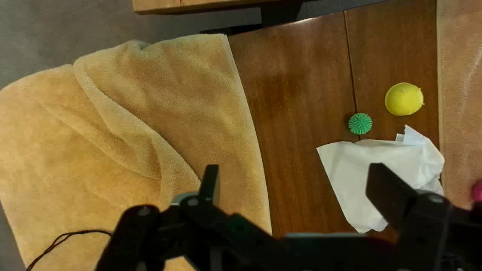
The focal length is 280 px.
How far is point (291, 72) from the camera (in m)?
0.510
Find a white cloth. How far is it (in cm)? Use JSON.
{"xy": [409, 154], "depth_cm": 49.6}
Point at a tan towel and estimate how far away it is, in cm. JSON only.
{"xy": [119, 121], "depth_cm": 52.6}
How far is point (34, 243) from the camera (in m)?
0.612
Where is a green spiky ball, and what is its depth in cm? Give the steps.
Position in the image: (360, 119)
Edge pixels: (360, 113), (360, 134)
Apparent size = 134 − 113 = 21 px
Actual size ≈ 3.9 cm
Distance from the camera = focal length × actual size ÷ apparent size = 280 × 3.9 ÷ 21 = 52.0 cm
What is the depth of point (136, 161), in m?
0.544
